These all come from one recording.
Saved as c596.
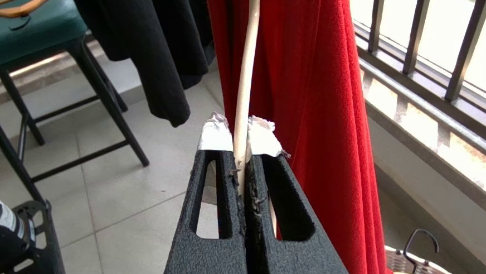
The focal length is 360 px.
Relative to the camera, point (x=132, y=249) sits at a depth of 1089 millimetres.
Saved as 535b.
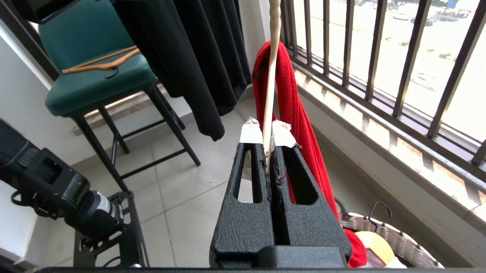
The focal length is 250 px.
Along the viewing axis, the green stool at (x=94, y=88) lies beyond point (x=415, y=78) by 165 millimetres.
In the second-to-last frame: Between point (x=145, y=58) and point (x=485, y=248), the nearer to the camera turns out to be point (x=145, y=58).
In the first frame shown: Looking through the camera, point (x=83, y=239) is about 1141 millimetres away.
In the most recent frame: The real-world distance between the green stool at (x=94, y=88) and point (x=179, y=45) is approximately 625 millimetres.
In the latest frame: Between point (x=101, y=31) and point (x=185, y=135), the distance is 745 millimetres.
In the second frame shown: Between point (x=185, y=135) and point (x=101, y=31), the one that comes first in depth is point (x=101, y=31).
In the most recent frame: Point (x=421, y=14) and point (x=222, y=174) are 1017 millimetres apart.
